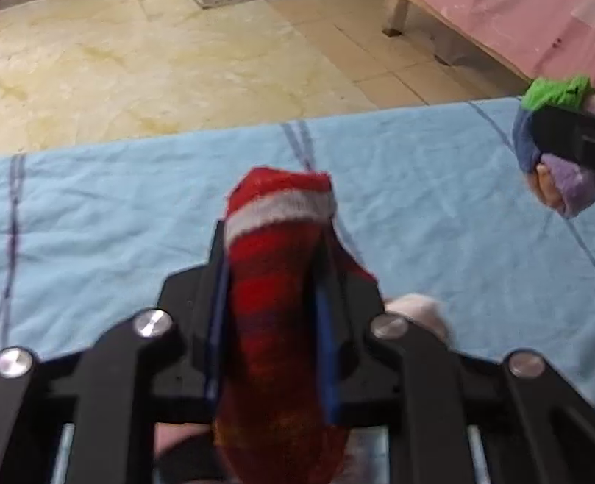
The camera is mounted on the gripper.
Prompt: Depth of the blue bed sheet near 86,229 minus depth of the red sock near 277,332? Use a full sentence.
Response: From the camera, the blue bed sheet near 86,229 is more distant than the red sock near 277,332 by 0.162 meters.

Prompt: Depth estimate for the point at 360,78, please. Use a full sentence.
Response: The point at 360,78 sits 1.639 meters from the camera.

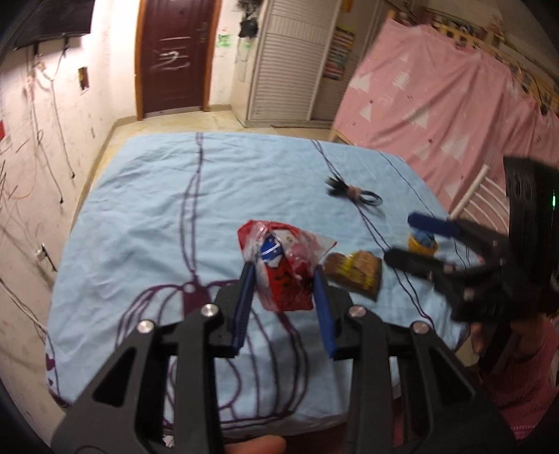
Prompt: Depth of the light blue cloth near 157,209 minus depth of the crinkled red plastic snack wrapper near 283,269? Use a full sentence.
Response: From the camera, the light blue cloth near 157,209 is more distant than the crinkled red plastic snack wrapper near 283,269 by 0.092 meters.

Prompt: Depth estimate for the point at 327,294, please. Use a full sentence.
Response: The point at 327,294 sits 0.089 meters from the camera.

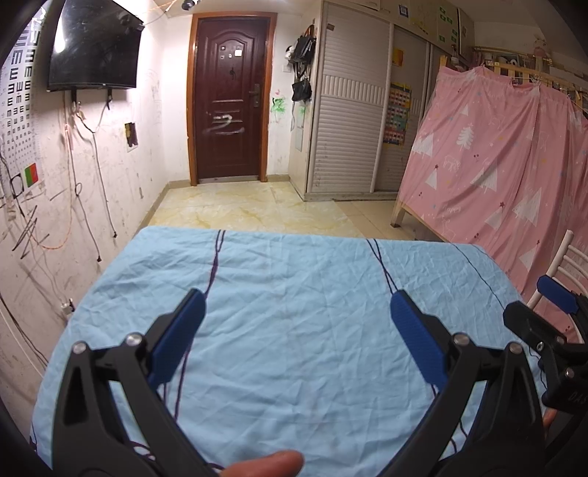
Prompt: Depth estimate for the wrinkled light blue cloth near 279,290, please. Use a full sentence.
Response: The wrinkled light blue cloth near 279,290 sits 0.220 meters from the camera.

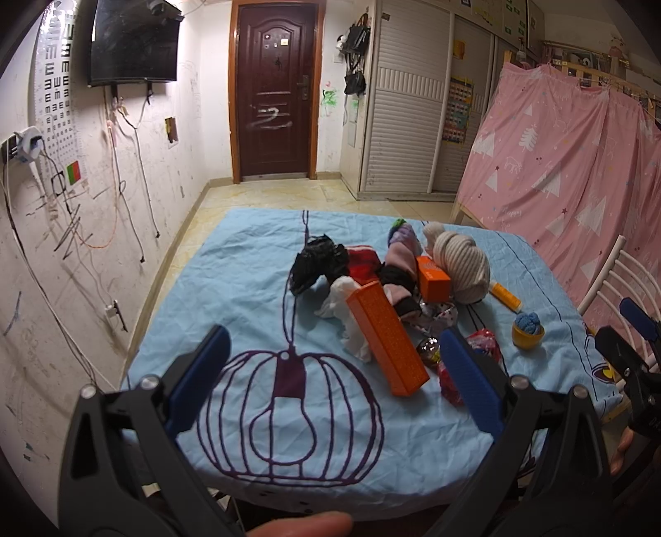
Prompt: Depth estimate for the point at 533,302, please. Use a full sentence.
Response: The point at 533,302 sits 0.279 meters from the camera.

